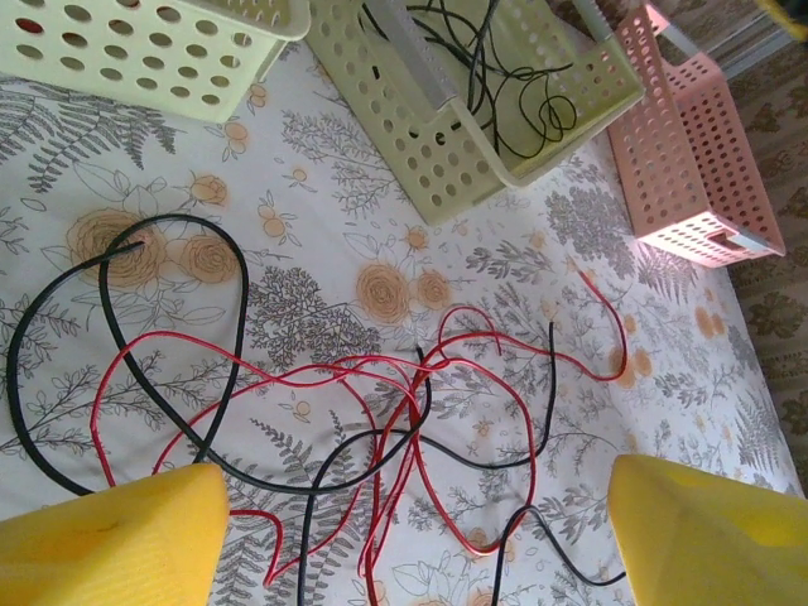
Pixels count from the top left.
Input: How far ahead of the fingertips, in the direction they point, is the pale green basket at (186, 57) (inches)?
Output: 7 inches
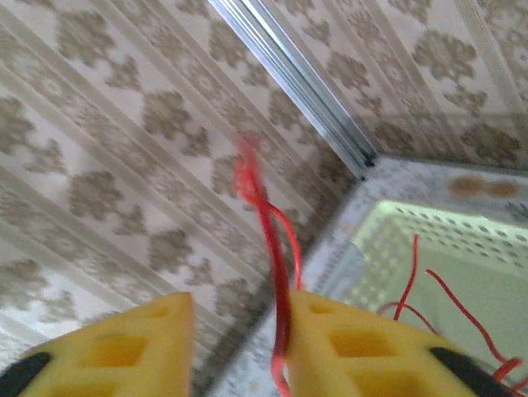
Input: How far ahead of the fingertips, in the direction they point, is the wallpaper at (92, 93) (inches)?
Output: 15 inches
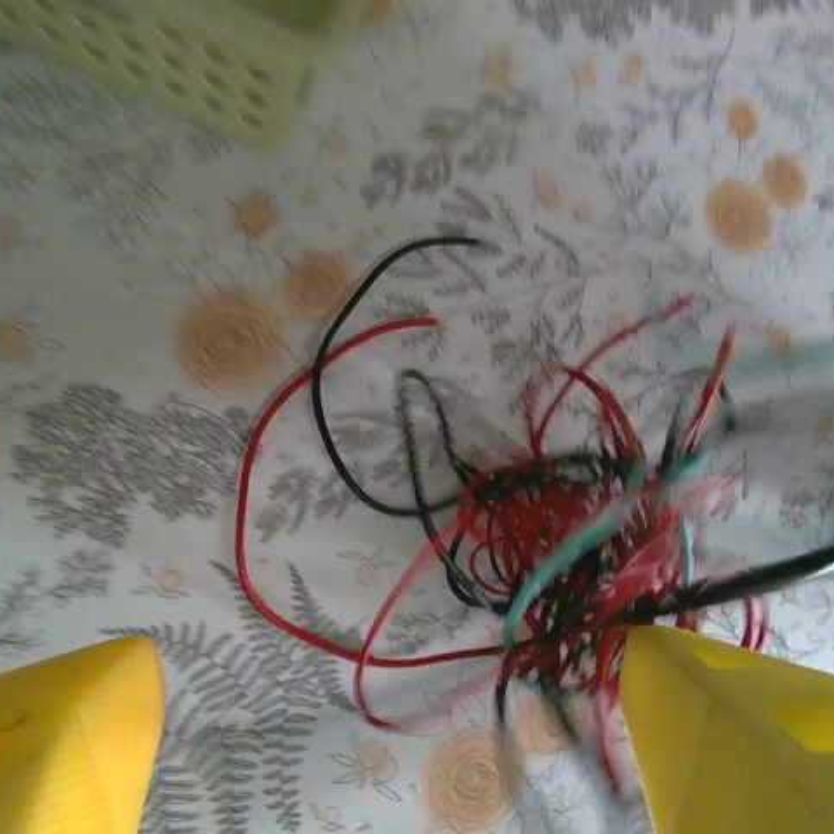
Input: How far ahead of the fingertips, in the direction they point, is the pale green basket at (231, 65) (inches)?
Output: 7 inches
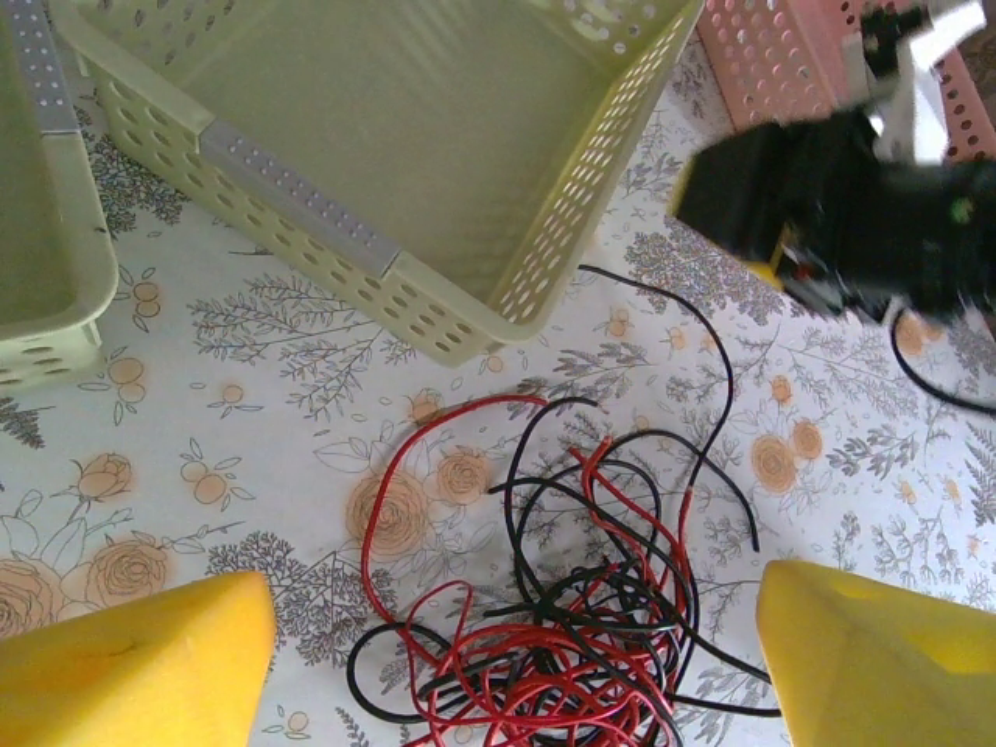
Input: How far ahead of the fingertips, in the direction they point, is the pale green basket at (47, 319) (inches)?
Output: 4 inches
